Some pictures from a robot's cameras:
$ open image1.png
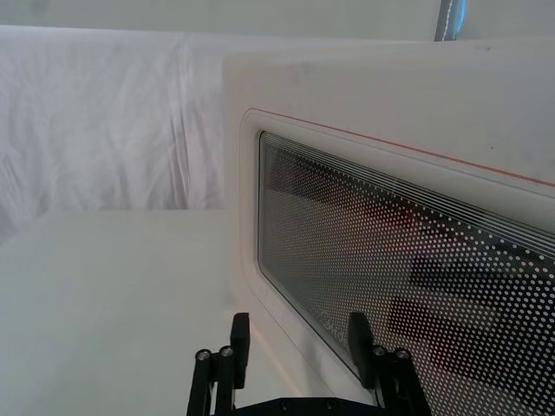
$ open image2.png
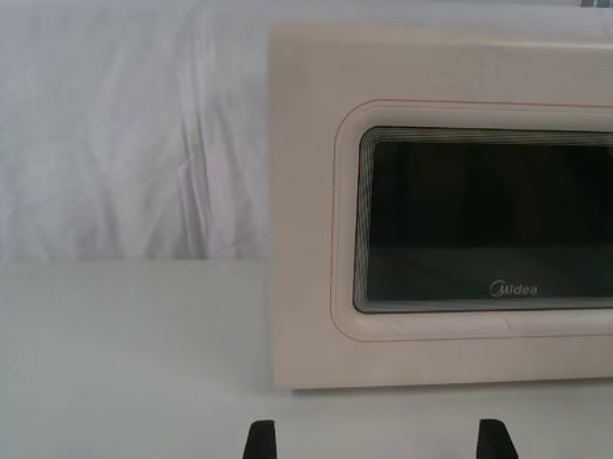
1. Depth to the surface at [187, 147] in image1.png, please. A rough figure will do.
About 66cm.
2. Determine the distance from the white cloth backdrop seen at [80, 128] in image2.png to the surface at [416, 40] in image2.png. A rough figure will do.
About 50cm.
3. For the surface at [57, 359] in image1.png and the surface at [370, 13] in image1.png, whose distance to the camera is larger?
The surface at [370, 13] in image1.png.
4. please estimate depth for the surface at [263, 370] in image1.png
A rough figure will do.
About 31cm.
